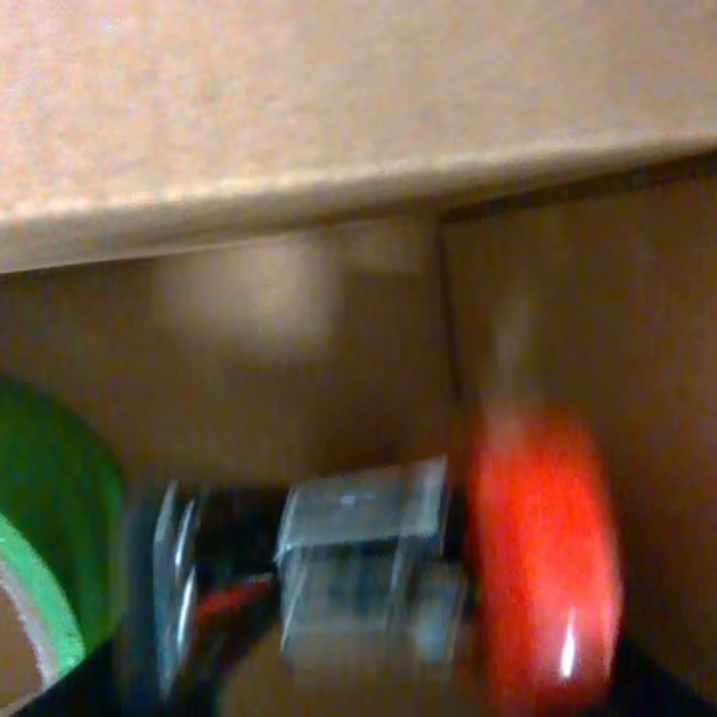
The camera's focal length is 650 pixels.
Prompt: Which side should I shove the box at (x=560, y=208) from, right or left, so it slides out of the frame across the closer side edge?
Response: Left.

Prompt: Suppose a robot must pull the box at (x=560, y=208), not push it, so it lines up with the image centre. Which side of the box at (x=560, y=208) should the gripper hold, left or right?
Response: Left.

